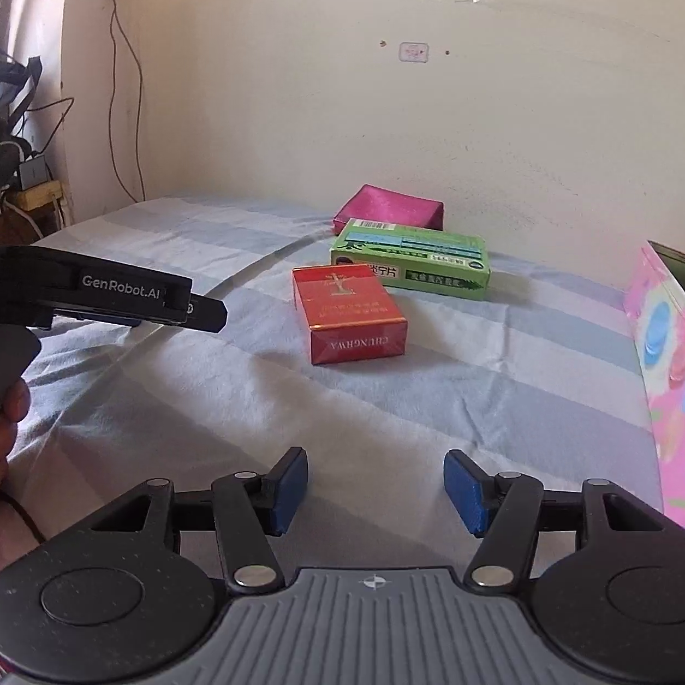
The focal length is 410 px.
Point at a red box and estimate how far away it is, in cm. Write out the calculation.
Pixel: (352, 319)
Opposite edges: (301, 316), (396, 306)
Size in the image = √((396 - 301)² + (316 - 306)²) = 96 px
Physical size ≈ 5.4 cm
Distance from the camera = focal length × physical size / size in the image = 410 × 5.4 / 96 = 23.1 cm
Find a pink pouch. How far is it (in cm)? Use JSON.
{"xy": [374, 203], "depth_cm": 39.7}
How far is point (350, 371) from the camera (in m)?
0.22
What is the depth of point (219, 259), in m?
0.34
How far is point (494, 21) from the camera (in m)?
0.29
